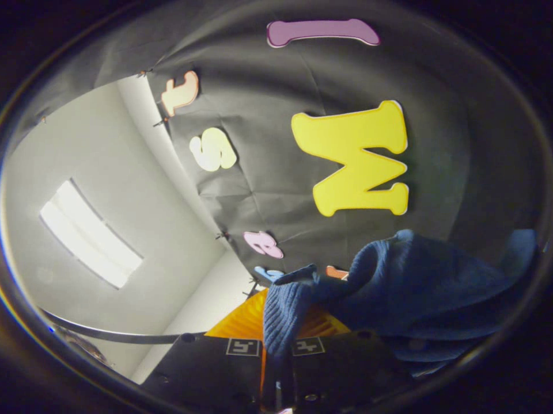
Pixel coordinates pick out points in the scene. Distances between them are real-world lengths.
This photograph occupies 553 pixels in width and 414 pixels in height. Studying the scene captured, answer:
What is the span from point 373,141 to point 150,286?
2600 mm

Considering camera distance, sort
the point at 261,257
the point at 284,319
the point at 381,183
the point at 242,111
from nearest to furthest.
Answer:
the point at 284,319 < the point at 381,183 < the point at 242,111 < the point at 261,257

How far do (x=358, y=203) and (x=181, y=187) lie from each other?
2.09 metres

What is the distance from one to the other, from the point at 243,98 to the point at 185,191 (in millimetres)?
1858

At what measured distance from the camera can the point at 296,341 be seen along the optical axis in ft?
0.20

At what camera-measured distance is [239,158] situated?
68.1 centimetres

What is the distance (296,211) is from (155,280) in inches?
86.65

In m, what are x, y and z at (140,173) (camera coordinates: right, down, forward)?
(-1.621, -0.461, 1.728)

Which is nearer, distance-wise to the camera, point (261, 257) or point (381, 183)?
point (381, 183)

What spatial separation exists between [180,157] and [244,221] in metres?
0.56

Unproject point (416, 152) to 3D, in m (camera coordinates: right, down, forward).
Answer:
(0.340, -0.152, 0.333)

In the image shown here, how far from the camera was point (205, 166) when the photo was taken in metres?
0.83

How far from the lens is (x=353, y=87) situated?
324mm

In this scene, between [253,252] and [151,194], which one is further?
[151,194]

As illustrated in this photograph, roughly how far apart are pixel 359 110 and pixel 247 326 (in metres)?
0.49

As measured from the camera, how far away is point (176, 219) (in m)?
2.13

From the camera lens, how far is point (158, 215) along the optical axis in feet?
6.33

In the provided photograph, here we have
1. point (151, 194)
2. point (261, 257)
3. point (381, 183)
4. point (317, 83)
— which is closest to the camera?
point (317, 83)

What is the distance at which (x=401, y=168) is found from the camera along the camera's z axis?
0.38 meters

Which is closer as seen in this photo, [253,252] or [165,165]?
[253,252]

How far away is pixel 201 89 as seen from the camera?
534mm

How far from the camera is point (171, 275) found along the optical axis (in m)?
1.98

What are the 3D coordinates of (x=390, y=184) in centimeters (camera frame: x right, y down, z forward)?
(30.8, -7.0, 42.6)
